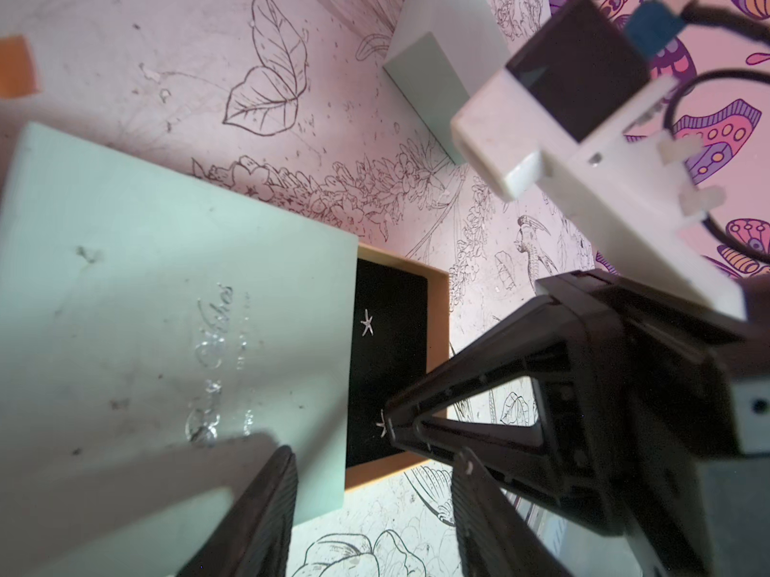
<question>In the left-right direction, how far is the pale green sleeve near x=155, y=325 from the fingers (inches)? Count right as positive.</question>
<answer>-2.1</answer>
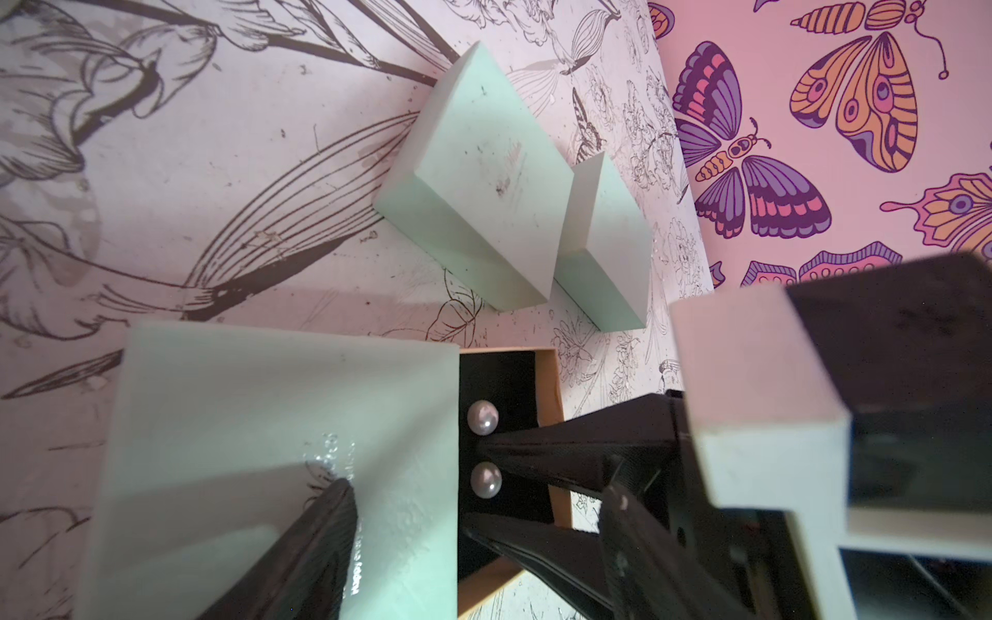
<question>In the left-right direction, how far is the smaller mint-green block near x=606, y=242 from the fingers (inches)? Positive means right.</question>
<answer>3.4</answer>
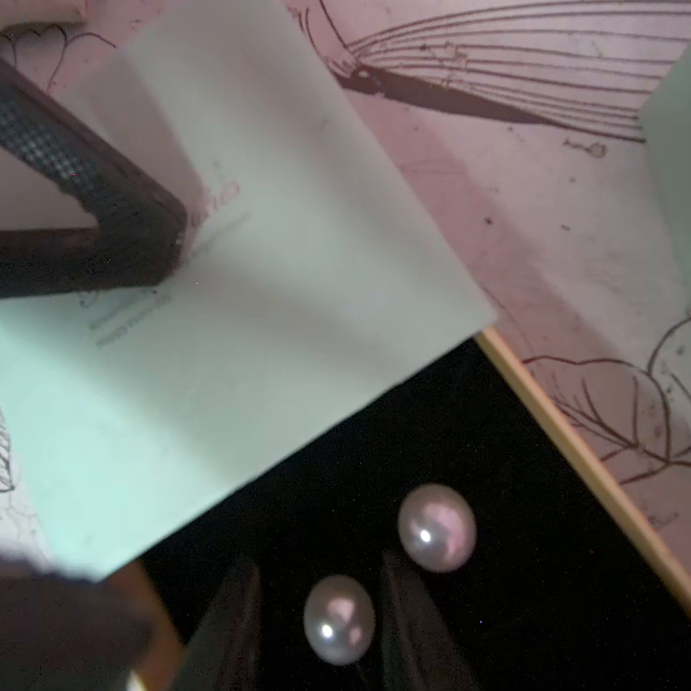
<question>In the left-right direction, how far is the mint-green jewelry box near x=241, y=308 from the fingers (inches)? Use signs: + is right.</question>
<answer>-0.6</answer>
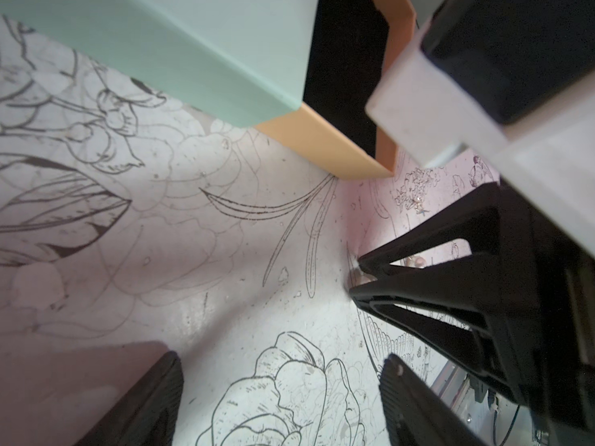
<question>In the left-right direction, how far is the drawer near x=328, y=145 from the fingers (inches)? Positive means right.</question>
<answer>0.8</answer>
